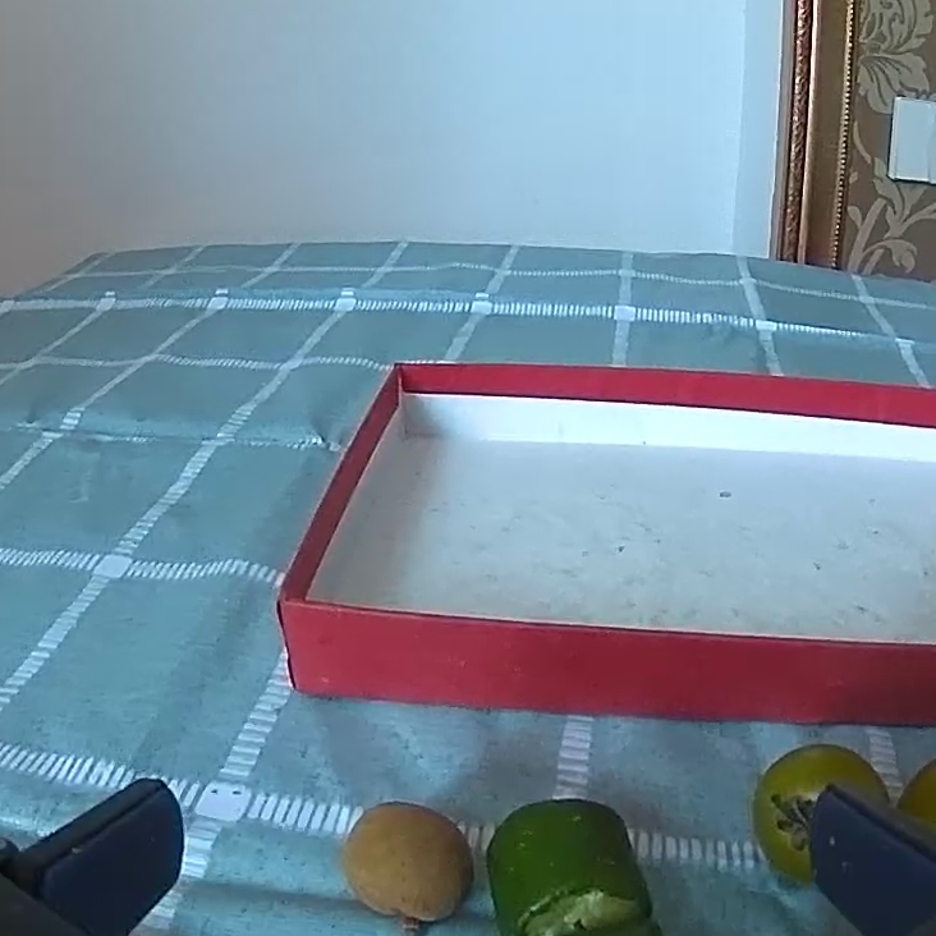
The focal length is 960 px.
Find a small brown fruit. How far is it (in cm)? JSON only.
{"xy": [409, 857], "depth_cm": 19.9}
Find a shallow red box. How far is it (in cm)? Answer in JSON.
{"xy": [767, 665], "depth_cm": 24.9}
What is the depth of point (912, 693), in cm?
24.9
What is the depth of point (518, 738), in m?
0.262
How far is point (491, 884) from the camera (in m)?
0.200
